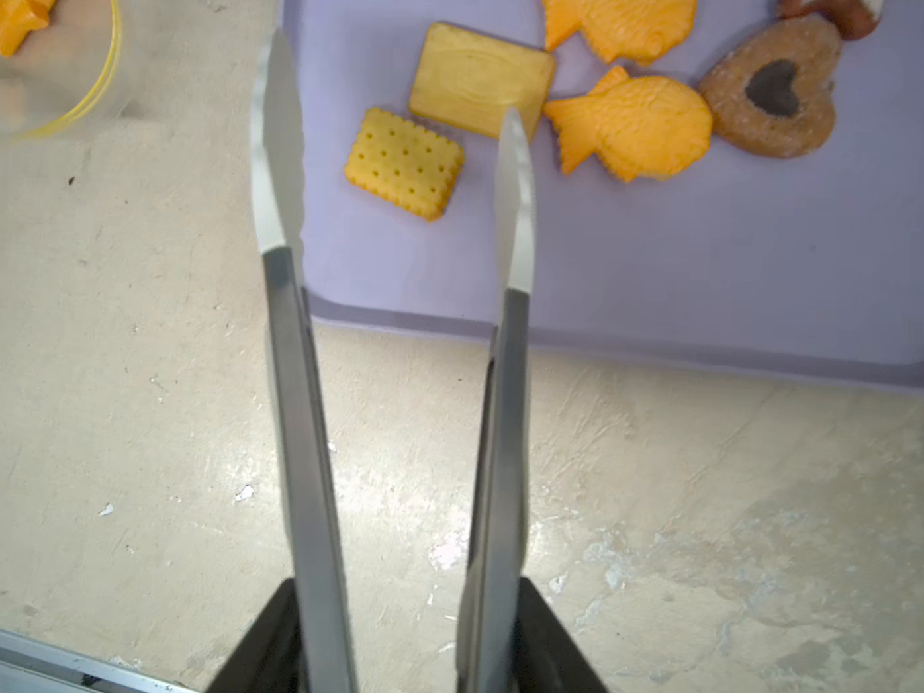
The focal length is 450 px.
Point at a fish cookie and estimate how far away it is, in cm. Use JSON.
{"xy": [627, 4], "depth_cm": 17.8}
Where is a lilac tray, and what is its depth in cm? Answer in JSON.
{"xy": [852, 264], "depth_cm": 18.9}
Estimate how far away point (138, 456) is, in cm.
24.0
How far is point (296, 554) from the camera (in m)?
0.08
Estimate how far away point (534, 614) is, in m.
0.08
